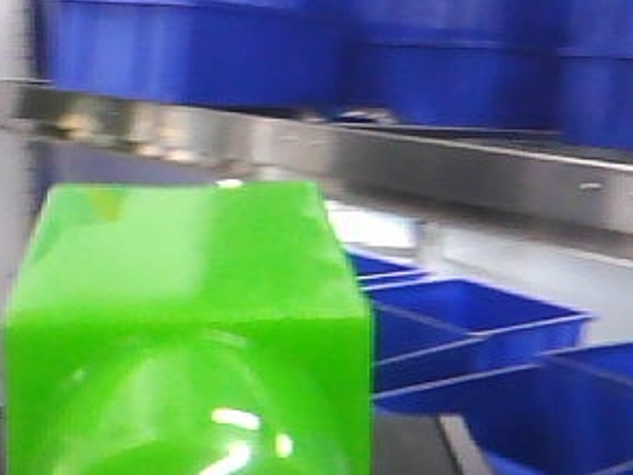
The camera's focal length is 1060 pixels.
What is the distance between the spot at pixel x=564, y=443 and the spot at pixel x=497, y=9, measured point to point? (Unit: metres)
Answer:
around 0.74 meters
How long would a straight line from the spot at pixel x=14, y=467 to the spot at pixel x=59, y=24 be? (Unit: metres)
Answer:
around 1.86 meters
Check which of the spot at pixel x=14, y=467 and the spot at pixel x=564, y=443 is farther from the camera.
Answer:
the spot at pixel x=564, y=443
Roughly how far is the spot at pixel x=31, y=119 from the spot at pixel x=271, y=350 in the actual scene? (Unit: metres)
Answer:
around 1.96 meters
